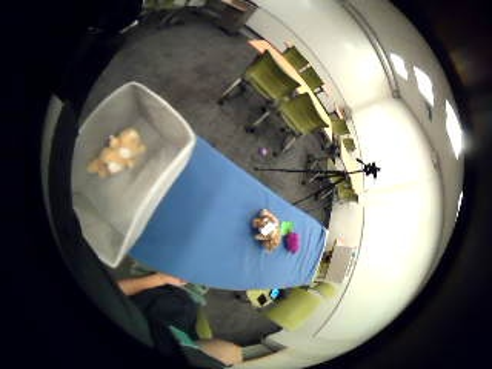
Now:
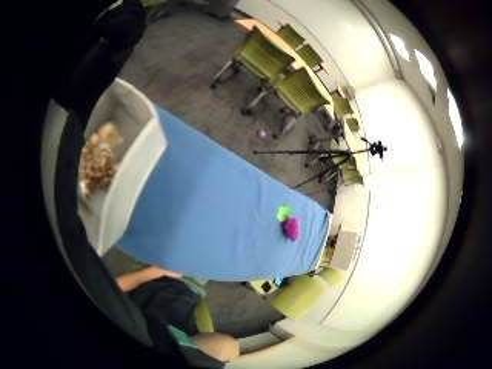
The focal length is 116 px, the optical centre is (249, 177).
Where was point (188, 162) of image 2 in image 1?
[205, 177]
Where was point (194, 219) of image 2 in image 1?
[207, 230]
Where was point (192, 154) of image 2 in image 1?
[209, 170]
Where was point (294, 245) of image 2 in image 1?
[294, 257]
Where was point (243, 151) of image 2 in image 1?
[245, 167]
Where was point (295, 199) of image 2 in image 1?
[296, 215]
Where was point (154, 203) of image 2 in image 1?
[169, 214]
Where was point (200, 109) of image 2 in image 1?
[207, 124]
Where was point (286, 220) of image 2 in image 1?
[288, 234]
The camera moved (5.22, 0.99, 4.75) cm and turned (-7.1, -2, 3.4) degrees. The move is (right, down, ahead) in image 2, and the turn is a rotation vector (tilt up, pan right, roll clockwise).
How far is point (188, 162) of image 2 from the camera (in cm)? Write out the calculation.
Same point in image 1: (205, 177)
Lens distortion: too large to triangulate
Depth ≈ 33.3 cm
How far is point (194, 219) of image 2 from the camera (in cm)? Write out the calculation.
Same point in image 1: (207, 230)
Lens distortion: too large to triangulate
Depth ≈ 32.3 cm
